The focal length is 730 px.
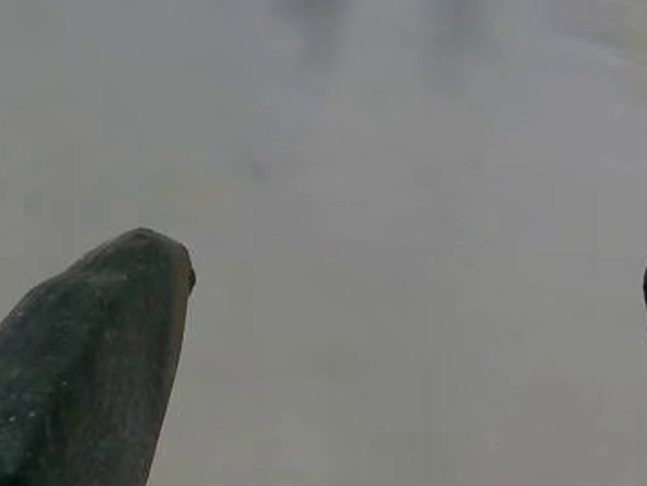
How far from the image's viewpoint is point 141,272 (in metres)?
0.09

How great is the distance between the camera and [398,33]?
0.43 m

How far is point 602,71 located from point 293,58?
190 millimetres

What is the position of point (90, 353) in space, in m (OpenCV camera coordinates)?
(-0.022, 0.010, 0.070)

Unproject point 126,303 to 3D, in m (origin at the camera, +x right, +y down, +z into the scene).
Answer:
(-0.021, 0.006, 0.079)

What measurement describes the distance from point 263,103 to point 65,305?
0.43 m

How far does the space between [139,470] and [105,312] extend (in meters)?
0.02

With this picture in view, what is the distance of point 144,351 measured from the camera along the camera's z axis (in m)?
0.09

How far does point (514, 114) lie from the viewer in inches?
17.15

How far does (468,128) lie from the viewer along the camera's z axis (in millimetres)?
450

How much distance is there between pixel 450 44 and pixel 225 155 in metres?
0.18

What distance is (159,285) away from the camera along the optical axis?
0.296ft

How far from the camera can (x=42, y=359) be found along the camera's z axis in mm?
68

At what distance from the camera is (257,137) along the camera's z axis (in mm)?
504

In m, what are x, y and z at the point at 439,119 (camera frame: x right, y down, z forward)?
(0.072, -0.078, 0.453)

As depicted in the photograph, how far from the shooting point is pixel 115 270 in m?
0.08
